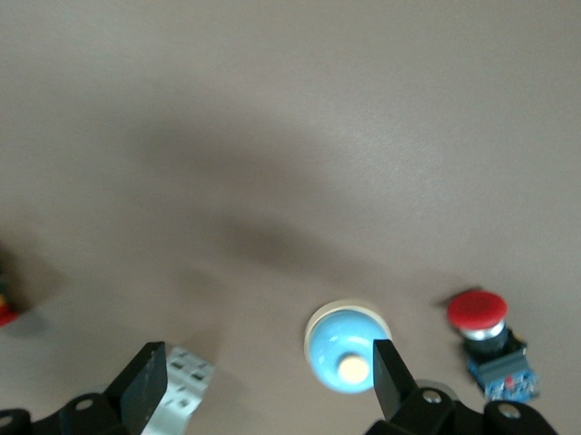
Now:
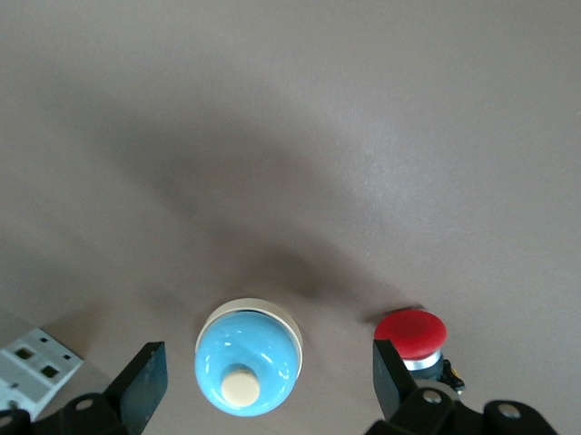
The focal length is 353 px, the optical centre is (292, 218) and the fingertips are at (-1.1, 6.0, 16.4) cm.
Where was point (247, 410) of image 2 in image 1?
[359, 386]
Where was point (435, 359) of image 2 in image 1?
[500, 328]
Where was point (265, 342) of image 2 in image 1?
[362, 332]
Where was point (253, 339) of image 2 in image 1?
[353, 331]
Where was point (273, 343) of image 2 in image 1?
[368, 332]
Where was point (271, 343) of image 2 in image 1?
[366, 332]
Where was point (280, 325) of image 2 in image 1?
[368, 318]
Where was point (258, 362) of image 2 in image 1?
[361, 348]
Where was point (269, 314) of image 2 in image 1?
[358, 310]
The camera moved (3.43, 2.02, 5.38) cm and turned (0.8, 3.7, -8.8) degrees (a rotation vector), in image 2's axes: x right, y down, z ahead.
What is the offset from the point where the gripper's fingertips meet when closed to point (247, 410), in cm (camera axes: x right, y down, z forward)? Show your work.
Same point in image 1: (359, 386)
Lens distortion: small
Corrected for the turn = (359, 386) rotated by (-0.8, -3.7, 8.8) degrees = (309, 397)
Disparity in x = 309 - 247 = 62 px
Pixels from centre = 309 - 292 = 17 px
Depth = (focal length * move right - pixels from centre * move ahead) / disparity = (353 * 3.43 - 17 * 5.38) / 62 = (1210.79 - 91.46) / 62 = 1119.33 / 62 = 18.1 cm
Right of the camera = (x - centre x) * depth / focal length = (247 - 292) * 18.1 / 353 = -2.3 cm
Down from the camera = (y - centre y) * depth / focal length = (410 - 218) * 18.1 / 353 = 9.8 cm
Offset = (right, down, depth) - fingertips = (-2.3, 9.8, 18.1) - (-1.1, 6.0, 16.4) = (-1.2, 3.8, 1.7) cm
Would closing now pinch that exact spot? no
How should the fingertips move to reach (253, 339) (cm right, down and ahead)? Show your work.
Same point in image 1: (353, 331)
Lens distortion: small
Corrected for the turn = (353, 331) rotated by (-0.8, -3.7, 8.8) degrees = (312, 342)
Disparity in x = 312 - 253 = 59 px
Pixels from centre = 312 - 292 = 20 px
Depth = (focal length * move right - pixels from centre * move ahead) / disparity = (353 * 3.43 - 20 * 5.38) / 59 = (1210.79 - 107.6) / 59 = 1103.19 / 59 = 18.7 cm
Right of the camera = (x - centre x) * depth / focal length = (253 - 292) * 18.7 / 353 = -2.1 cm
Down from the camera = (y - centre y) * depth / focal length = (339 - 218) * 18.7 / 353 = 6.4 cm
Offset = (right, down, depth) - fingertips = (-2.1, 6.4, 18.7) - (-1.1, 6.0, 16.4) = (-1.0, 0.4, 2.3) cm
Would closing now pinch that exact spot? no
